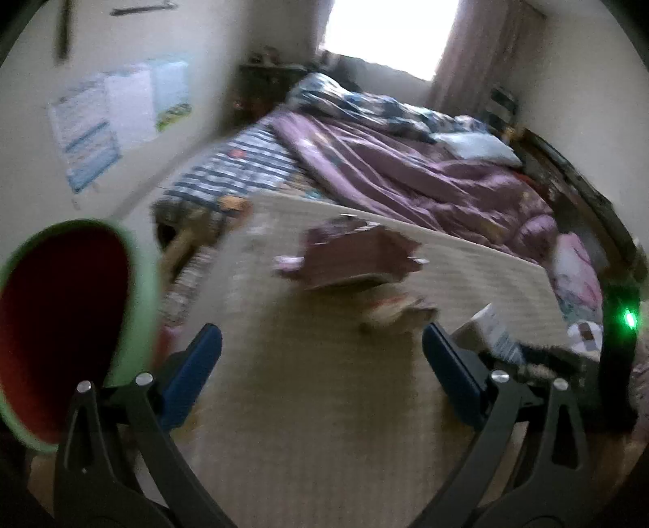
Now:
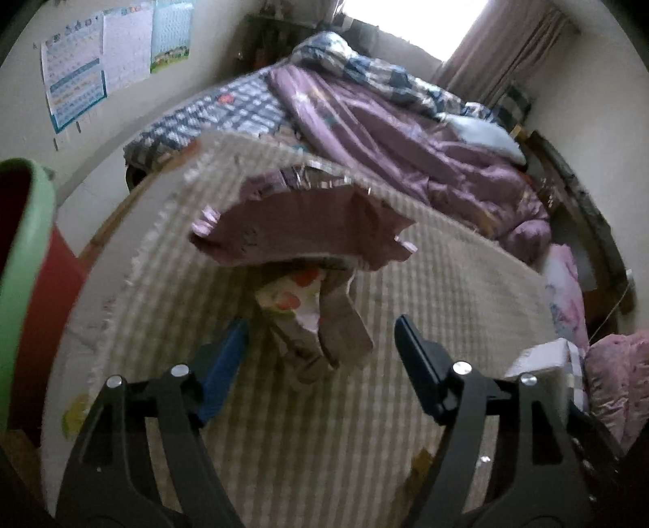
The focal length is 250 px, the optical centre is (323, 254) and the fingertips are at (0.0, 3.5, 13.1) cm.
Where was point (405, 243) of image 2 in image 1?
[418, 259]
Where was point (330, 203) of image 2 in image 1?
[366, 240]
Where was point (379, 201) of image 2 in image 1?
[395, 235]
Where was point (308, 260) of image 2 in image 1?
[357, 279]
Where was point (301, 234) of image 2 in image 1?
[350, 263]
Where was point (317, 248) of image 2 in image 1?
[361, 271]
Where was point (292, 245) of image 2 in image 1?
[345, 271]
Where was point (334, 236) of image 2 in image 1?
[371, 262]
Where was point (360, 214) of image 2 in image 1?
[386, 244]
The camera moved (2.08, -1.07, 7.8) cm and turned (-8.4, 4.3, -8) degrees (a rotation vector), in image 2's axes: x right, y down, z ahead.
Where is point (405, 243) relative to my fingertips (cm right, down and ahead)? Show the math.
Match in image 1: (418, 259)
Lens distortion: small
Corrected for the turn = (418, 259) rotated by (8.4, -4.3, 8) degrees = (398, 234)
Parallax in y = 234 - 243 = -9 px, too small to triangulate
Depth: about 16.1 cm
Right of the camera: about 5.5 cm
Down from the camera: about -0.8 cm
From the fingertips = (right, down, depth) - fingertips = (5.5, -0.8, 16.1) - (0.0, 3.5, 13.1) = (5.5, -4.3, 3.0) cm
Between the fingers? no
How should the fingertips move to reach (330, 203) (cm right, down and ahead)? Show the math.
Match in image 1: (366, 240)
Lens distortion: small
Corrected for the turn = (366, 240) rotated by (8.4, -4.3, 8) degrees = (352, 208)
Parallax in x = 352 - 330 = 22 px
Pixels from centre = 352 - 323 = 29 px
Depth = (focal length * move right - pixels from centre * move ahead) / parallax = (250 * 2.08 - 29 * 7.8) / 22 = (520 - 226.2) / 22 = 293.8 / 22 = 13.4 cm
Right of the camera = (x - centre x) * depth / focal length = (330 - 323) * 13.4 / 250 = 0.4 cm
Down from the camera = (y - centre y) * depth / focal length = (203 - 254) * 13.4 / 250 = -2.7 cm
From the fingertips = (right, down, depth) - fingertips = (0.4, -2.7, 13.4) - (0.0, 3.5, 13.1) = (0.4, -6.2, 0.3) cm
Between the fingers? no
